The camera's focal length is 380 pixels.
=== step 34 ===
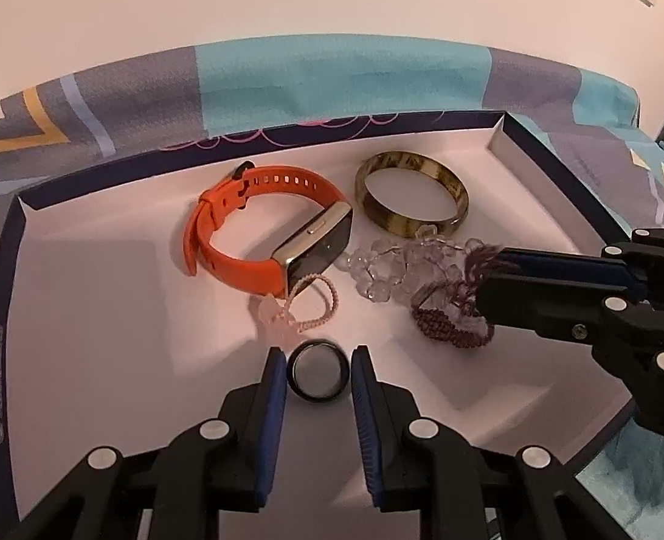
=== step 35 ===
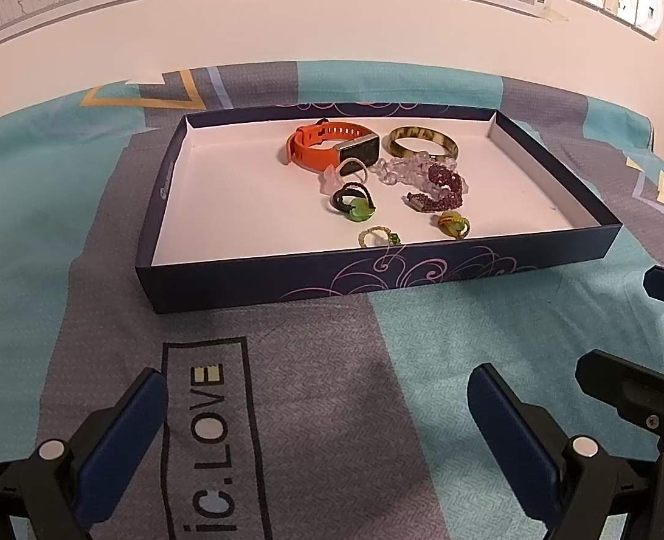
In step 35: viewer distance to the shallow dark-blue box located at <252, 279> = 166 millimeters
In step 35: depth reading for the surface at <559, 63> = 389 millimeters
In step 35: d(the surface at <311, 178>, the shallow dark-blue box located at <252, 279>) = 119 millimeters
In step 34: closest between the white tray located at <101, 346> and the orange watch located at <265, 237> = the white tray
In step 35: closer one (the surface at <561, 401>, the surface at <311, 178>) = the surface at <561, 401>
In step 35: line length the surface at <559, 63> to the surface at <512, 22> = 102 millimeters
